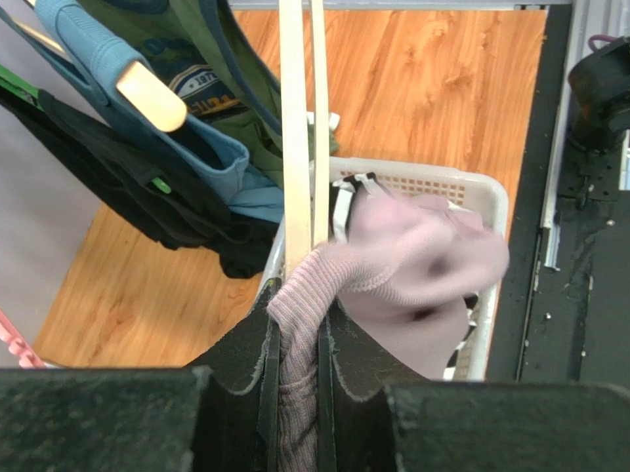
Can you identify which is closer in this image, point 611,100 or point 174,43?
point 611,100

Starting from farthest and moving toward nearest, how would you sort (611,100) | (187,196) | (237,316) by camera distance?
(237,316)
(611,100)
(187,196)

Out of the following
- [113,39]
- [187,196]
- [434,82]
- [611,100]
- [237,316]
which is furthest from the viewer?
[434,82]

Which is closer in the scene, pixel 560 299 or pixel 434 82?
pixel 560 299

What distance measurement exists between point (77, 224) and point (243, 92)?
0.46 metres

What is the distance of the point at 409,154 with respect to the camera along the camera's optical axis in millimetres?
674

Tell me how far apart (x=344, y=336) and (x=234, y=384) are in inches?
1.47

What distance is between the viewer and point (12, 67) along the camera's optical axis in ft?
1.97

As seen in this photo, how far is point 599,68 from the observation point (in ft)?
1.62

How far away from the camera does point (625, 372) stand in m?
0.49

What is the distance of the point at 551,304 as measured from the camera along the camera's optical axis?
1.771ft

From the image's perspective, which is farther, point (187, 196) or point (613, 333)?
point (613, 333)

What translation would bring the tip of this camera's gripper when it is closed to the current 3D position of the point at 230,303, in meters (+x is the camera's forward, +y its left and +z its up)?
(0.502, 0.125, -0.083)

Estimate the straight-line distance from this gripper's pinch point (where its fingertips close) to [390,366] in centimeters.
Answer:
6.9

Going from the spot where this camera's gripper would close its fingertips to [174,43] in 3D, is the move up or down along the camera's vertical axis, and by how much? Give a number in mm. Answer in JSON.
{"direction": "up", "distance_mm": 266}

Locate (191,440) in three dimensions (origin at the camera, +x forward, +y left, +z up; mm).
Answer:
(36, 10, -17)

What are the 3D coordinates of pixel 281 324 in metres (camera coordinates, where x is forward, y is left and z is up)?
(0.108, 0.009, -0.023)

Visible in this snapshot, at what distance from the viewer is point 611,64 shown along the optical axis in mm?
485

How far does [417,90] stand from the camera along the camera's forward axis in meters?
0.72

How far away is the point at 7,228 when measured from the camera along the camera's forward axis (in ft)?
2.09

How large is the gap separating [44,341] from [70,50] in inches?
23.66

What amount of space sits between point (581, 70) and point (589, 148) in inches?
4.98

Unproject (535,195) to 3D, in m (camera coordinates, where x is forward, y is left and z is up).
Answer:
(0.606, -0.310, 0.057)

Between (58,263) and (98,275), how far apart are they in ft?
0.24

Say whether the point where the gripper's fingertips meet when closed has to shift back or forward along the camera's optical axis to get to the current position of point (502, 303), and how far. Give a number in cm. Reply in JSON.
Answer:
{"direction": "forward", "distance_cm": 41.6}

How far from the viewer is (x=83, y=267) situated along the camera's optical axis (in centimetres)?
74.7

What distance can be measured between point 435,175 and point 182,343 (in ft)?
1.45
